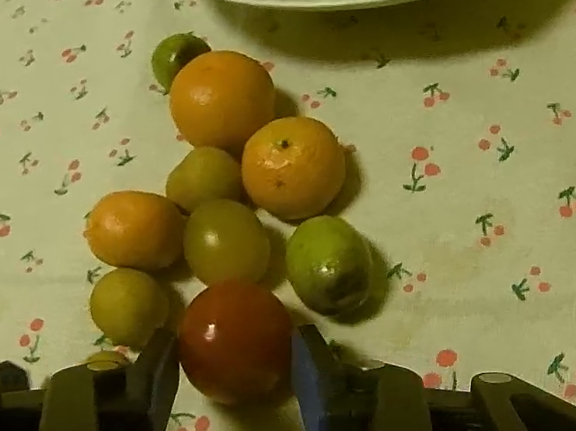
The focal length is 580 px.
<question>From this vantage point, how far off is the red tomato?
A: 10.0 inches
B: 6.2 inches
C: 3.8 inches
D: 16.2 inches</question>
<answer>B</answer>
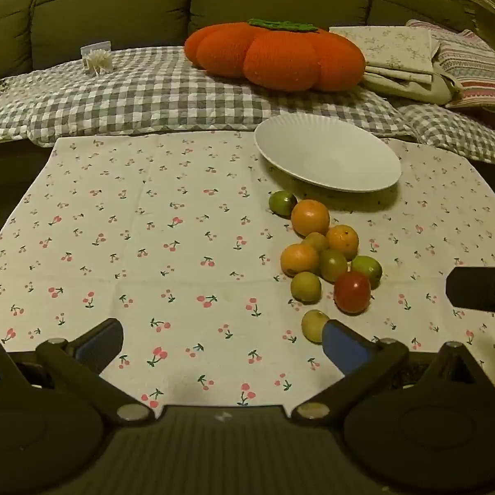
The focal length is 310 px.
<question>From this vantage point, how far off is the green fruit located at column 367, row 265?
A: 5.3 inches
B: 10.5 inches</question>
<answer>B</answer>
